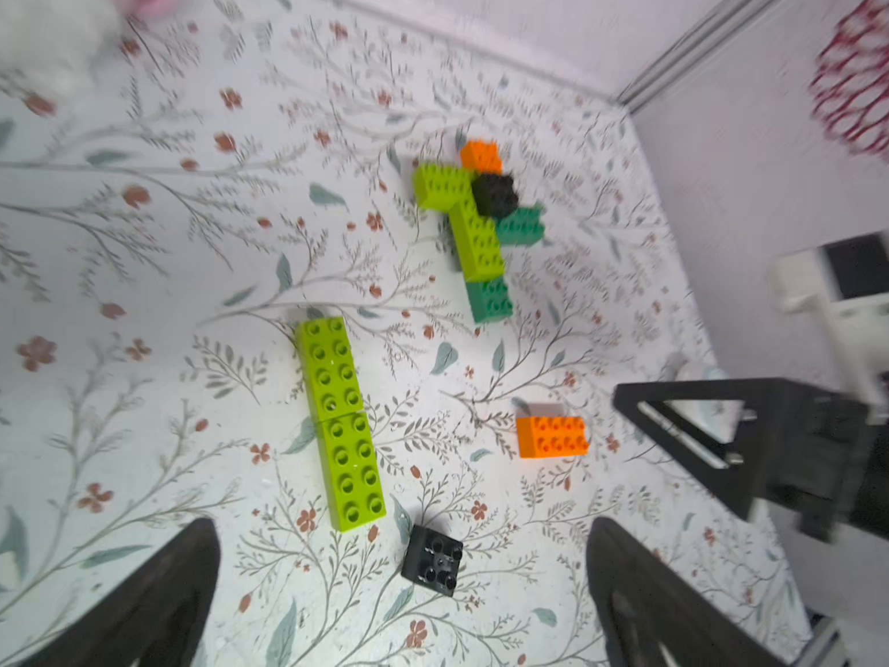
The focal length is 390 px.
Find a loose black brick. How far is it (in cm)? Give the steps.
Position in the image: (433, 559)
Edge pixels: (406, 551), (458, 569)
Size in pixels = √((458 - 406)² + (569 - 551)²) = 55 px
Real size ≈ 3.9 cm
Distance = focal length · real size / size in pixels = 390 · 3.9 / 55 = 27.7 cm
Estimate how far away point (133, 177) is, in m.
0.26
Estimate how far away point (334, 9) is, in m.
0.39
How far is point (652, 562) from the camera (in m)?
0.07
